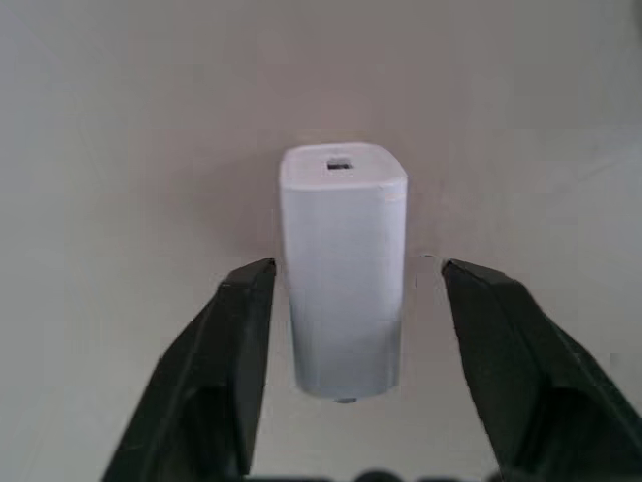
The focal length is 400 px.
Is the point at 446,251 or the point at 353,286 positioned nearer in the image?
the point at 353,286

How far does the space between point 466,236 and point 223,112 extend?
0.070m

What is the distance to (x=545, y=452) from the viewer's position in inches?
2.60

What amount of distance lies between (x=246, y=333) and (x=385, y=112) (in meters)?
0.060

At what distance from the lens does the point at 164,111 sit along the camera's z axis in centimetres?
9.3

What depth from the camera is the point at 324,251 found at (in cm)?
8.2

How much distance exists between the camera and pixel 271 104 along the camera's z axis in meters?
0.094

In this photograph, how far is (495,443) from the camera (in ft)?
0.249

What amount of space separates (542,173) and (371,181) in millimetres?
50

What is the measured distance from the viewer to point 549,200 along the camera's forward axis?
0.337 ft

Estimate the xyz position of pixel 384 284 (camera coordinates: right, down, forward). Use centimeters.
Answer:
(1.4, 0.9, 8.5)

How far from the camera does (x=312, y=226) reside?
81 mm

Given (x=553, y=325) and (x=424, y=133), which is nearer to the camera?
(x=553, y=325)

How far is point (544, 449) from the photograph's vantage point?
0.066 metres

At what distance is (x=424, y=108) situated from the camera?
94mm

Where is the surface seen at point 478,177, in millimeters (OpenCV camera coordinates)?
(40, -17, 100)

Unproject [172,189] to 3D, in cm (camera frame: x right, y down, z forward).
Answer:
(-3.8, -1.4, 10.0)

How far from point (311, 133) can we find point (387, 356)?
5.6 cm

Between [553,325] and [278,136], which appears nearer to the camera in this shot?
[553,325]

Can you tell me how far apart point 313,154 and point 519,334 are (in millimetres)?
58
